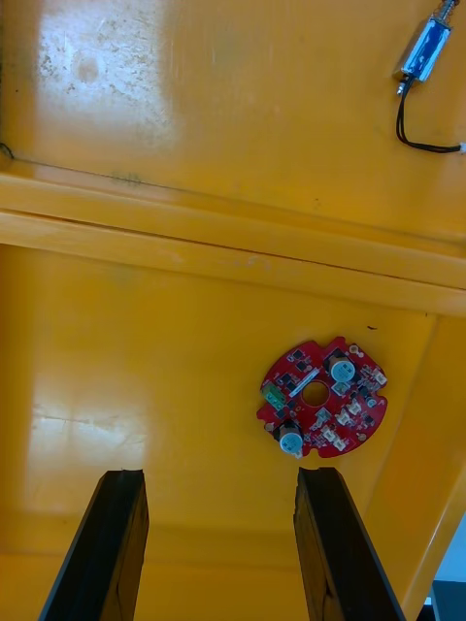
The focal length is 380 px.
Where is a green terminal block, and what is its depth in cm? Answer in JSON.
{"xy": [274, 395], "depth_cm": 26.3}
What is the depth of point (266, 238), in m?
0.182
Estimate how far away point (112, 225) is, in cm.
17.5
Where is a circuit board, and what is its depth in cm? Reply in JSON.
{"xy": [353, 406], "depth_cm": 27.4}
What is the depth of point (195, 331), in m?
0.263
